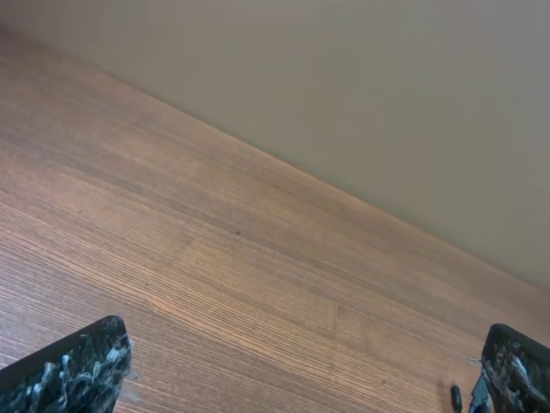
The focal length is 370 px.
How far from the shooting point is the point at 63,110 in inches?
18.70

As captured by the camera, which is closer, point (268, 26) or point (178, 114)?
point (268, 26)

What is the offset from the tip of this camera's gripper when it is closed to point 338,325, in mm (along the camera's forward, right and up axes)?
(266, 54, -83)

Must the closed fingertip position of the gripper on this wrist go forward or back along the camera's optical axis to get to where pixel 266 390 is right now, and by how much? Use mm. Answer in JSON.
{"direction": "forward", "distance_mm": 180}

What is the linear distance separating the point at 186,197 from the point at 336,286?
195mm

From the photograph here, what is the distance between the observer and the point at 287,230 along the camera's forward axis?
0.462 metres

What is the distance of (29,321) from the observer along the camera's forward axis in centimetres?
25.3

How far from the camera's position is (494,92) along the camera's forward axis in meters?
0.519

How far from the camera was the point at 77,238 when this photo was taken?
0.323 meters

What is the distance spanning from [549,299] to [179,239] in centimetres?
65.5

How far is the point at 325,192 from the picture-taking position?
1.952 feet

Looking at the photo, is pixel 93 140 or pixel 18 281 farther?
pixel 93 140

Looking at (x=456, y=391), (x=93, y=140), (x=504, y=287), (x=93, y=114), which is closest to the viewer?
(x=456, y=391)

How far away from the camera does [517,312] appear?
0.534m

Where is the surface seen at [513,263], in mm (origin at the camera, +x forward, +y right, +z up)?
(638, 438, -104)

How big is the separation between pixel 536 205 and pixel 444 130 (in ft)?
0.700

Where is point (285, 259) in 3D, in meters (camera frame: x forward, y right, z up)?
(0.411, 0.013, -0.059)

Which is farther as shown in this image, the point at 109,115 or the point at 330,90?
the point at 330,90

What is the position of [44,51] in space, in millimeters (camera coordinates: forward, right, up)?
(590, -345, 233)

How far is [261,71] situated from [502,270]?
0.546m

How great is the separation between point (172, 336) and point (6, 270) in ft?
0.403

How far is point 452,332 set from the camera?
1.394 feet

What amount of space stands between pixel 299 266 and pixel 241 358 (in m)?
0.143

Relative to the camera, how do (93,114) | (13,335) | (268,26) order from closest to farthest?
(13,335) < (93,114) < (268,26)

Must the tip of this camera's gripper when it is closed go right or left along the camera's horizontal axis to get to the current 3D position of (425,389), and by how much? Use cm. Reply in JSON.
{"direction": "right", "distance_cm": 13.4}

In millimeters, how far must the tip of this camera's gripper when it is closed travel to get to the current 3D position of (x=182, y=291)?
244

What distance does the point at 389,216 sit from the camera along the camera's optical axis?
62.3 cm
